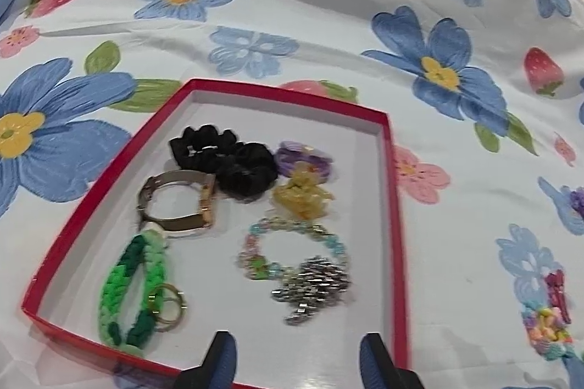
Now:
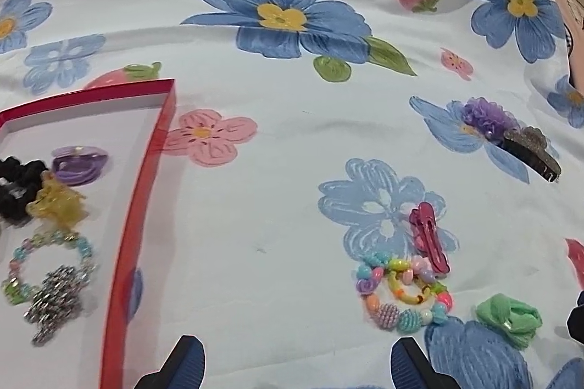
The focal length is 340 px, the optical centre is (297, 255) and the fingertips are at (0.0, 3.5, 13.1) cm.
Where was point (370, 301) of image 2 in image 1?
[532, 333]
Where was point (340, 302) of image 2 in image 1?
[516, 330]
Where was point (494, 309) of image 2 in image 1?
out of view
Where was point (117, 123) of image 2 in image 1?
[330, 134]
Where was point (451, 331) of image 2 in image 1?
[573, 363]
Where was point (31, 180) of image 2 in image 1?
[260, 162]
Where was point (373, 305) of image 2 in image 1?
[534, 336]
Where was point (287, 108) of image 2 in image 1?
[465, 167]
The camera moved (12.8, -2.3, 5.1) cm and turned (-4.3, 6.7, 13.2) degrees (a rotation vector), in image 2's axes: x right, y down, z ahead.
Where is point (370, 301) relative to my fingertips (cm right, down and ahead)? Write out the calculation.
Match in image 1: (532, 333)
Lens distortion: too large to triangulate
Depth ≈ 19.3 cm
Right of the camera = (x - centre x) · depth / focal length = (370 - 297) · 19.3 / 340 = 4.1 cm
Down from the camera = (y - centre y) · depth / focal length = (301 - 255) · 19.3 / 340 = 2.6 cm
Offset = (right, down, depth) - fingertips = (4.1, 2.6, 19.3) - (0.0, 3.5, 13.1) = (4.1, -0.9, 6.2) cm
Is that point where the fingertips would close? no
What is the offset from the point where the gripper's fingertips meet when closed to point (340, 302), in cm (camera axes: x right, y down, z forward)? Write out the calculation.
Match in image 1: (516, 330)
Lens distortion: too large to triangulate
Depth ≈ 19.2 cm
Right of the camera = (x - centre x) · depth / focal length = (340 - 297) · 19.2 / 340 = 2.4 cm
Down from the camera = (y - centre y) · depth / focal length = (302 - 255) · 19.2 / 340 = 2.7 cm
Offset = (right, down, depth) - fingertips = (2.4, 2.7, 19.2) - (0.0, 3.5, 13.1) = (2.4, -0.8, 6.1) cm
Is that point where the fingertips would close? no
